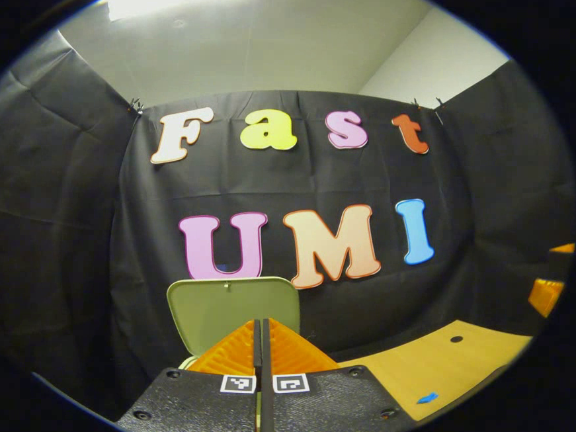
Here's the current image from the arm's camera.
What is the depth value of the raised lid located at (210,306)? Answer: 0.248 meters
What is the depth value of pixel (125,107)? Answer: 0.643 meters
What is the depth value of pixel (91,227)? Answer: 0.479 meters
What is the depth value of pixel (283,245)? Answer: 0.664 meters
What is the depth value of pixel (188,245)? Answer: 0.633 meters
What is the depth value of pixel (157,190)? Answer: 0.663 meters
